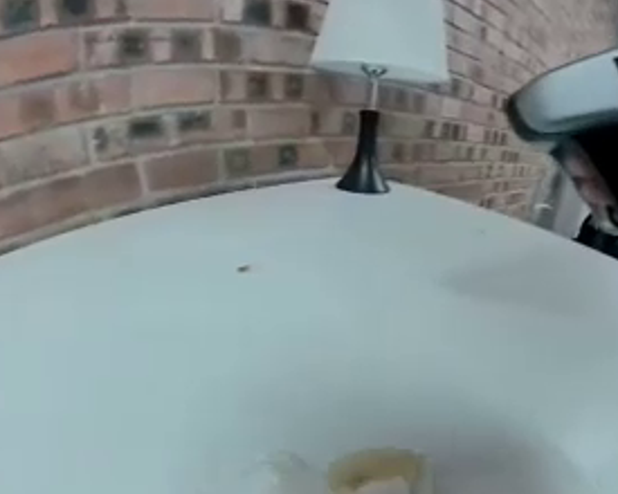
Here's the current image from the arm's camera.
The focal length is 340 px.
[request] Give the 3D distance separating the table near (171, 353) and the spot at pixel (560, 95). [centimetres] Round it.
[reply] About 24 centimeters.
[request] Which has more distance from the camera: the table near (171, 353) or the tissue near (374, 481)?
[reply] The table.
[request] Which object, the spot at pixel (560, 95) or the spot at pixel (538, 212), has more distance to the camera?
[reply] The spot at pixel (538, 212) is farther.
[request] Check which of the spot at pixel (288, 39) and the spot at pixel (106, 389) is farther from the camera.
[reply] Probably the spot at pixel (288, 39).
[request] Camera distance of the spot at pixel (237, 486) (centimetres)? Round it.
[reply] About 11 centimeters.
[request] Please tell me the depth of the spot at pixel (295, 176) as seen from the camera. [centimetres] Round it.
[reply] It's about 67 centimeters away.
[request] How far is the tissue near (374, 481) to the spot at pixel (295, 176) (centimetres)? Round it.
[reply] 62 centimeters or so.
